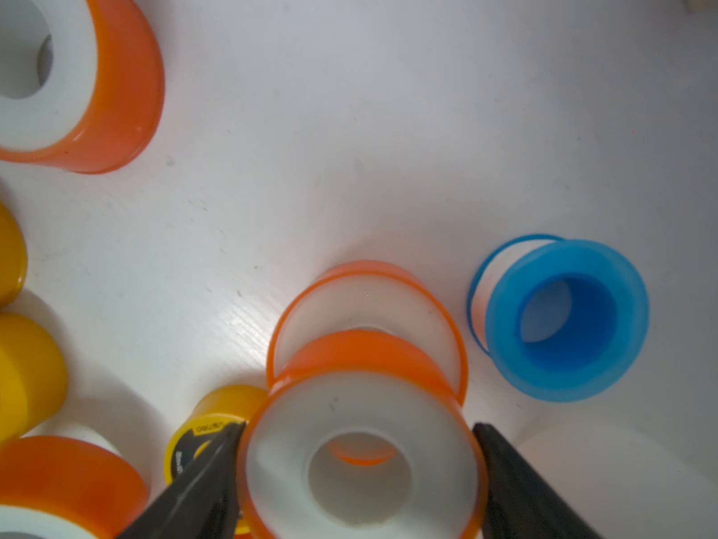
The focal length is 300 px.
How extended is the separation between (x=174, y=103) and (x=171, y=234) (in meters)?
0.049

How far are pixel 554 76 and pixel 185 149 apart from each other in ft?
0.475

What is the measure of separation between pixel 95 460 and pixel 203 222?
0.350 feet

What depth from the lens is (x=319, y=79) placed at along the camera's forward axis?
11.6 cm

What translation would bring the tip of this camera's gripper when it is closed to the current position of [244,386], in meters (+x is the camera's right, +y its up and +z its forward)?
(-0.051, 0.000, 0.042)

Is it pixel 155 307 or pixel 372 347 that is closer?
pixel 372 347

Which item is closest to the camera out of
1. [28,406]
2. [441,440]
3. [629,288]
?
[441,440]

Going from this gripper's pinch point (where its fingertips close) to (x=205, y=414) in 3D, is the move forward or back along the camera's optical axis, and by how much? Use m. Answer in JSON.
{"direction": "forward", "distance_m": 0.027}

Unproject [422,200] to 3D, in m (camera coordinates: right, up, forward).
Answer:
(0.026, 0.026, 0.122)

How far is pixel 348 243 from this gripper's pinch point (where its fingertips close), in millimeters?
68

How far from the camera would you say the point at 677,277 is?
0.124m

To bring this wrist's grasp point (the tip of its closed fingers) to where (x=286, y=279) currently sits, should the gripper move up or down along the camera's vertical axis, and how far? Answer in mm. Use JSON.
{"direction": "up", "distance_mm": 46}

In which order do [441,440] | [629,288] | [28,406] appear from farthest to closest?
[28,406], [629,288], [441,440]

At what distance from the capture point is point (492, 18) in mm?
110

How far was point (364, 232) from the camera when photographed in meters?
0.125

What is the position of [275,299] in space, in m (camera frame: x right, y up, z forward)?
(-0.036, -0.012, 0.131)

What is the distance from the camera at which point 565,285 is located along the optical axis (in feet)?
0.407

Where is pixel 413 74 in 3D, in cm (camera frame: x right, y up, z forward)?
(2.0, 6.9, 11.4)

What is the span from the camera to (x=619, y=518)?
0.138m

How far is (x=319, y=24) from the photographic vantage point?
0.368 feet

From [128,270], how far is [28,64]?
0.264 ft

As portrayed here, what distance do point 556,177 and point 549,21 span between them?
0.051m

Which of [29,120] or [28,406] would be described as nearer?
[29,120]

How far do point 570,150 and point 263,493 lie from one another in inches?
5.87

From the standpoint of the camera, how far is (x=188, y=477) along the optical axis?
73 millimetres

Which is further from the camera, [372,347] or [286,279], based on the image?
[286,279]

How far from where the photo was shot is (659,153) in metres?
0.116
